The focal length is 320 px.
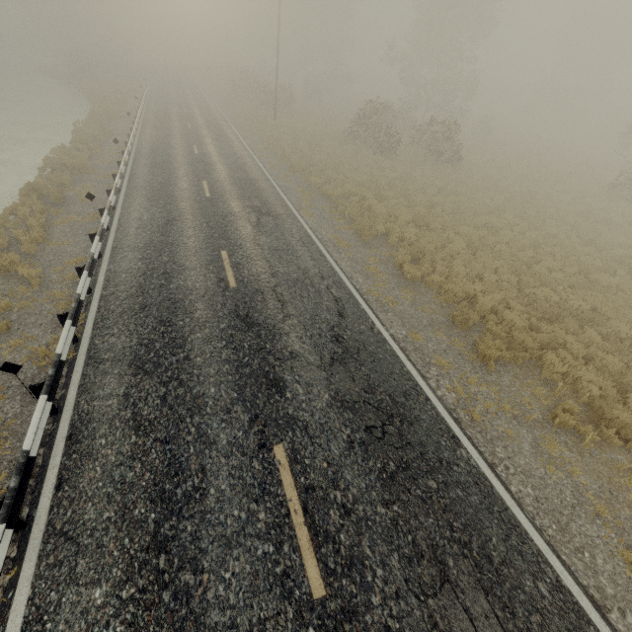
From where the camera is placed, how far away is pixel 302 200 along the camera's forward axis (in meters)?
16.1

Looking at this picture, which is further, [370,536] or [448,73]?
[448,73]

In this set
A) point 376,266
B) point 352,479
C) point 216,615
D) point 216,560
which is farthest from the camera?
point 376,266

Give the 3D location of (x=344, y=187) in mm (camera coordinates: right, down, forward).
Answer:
(1669, -7640, 18734)

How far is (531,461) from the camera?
6.36 meters

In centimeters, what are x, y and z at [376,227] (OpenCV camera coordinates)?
(264, -385, 1376)

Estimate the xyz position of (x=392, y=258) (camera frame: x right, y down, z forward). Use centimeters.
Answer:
(300, -226, 1238)

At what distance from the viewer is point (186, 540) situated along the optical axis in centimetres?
460

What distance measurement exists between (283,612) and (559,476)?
221 inches

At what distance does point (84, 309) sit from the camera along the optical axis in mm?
8422

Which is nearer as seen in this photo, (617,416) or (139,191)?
(617,416)

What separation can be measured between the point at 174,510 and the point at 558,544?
6.26 m

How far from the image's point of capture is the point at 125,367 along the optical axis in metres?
6.89

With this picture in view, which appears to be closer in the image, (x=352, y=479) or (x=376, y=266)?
(x=352, y=479)

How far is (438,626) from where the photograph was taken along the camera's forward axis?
163 inches

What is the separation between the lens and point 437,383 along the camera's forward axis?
766 centimetres

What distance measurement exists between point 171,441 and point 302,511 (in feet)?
8.61

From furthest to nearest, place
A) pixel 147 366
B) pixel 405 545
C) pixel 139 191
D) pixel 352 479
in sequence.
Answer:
pixel 139 191, pixel 147 366, pixel 352 479, pixel 405 545

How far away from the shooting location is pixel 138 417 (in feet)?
19.8

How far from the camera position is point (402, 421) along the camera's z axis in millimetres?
6527
